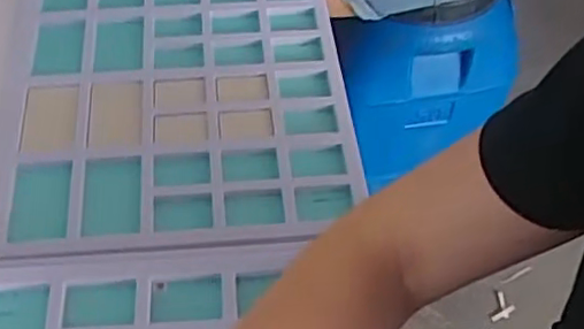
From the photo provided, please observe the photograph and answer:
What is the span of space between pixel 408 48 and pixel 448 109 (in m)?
0.172

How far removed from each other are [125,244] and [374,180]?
793mm

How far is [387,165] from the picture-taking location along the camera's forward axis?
132.3 cm

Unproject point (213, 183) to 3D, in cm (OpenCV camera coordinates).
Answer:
(-7.3, 1.8, 64.9)

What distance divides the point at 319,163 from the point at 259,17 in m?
0.216

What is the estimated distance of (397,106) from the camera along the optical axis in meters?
1.244

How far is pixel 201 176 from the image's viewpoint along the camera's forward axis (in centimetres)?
65.4

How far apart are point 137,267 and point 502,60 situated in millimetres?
906

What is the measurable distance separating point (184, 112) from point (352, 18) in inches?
18.35

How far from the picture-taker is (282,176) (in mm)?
661

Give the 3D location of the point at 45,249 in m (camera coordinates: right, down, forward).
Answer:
(-0.210, 0.072, 0.592)

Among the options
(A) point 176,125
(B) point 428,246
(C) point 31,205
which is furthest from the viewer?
(A) point 176,125

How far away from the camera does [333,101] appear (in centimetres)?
72.4

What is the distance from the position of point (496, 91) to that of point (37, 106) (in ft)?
2.794

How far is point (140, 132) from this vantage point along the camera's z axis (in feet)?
2.244

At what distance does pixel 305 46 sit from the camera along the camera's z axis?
0.775m

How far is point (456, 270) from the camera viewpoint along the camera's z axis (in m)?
0.387

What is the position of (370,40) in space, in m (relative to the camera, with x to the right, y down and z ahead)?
(0.124, -0.194, 1.132)

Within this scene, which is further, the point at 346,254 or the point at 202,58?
the point at 202,58

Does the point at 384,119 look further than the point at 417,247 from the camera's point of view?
Yes

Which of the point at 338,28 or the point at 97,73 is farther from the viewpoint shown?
the point at 338,28

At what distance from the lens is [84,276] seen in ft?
1.759

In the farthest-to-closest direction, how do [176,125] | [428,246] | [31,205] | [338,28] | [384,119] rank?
[384,119]
[338,28]
[176,125]
[31,205]
[428,246]
